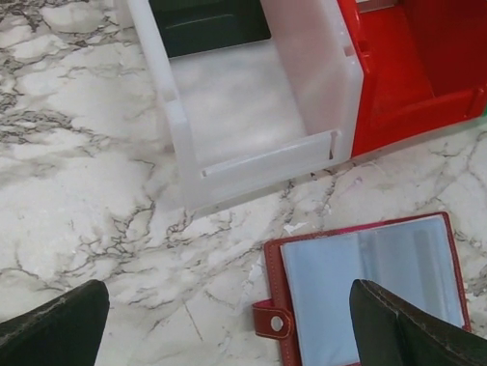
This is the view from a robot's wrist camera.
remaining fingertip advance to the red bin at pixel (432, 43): 0.249m
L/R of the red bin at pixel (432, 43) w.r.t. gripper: Right
